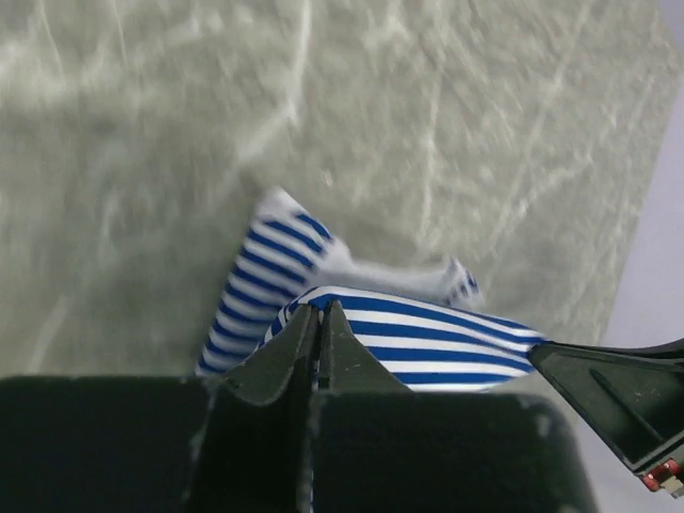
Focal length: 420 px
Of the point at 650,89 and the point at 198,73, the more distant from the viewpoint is the point at 650,89.
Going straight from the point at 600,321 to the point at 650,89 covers 322mm.
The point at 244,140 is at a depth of 199mm.
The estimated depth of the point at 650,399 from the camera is 239mm.
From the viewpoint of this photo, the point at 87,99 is 156mm away.
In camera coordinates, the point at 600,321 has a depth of 616mm.
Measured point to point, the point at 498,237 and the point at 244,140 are 255mm apart.
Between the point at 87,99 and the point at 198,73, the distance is 46mm.
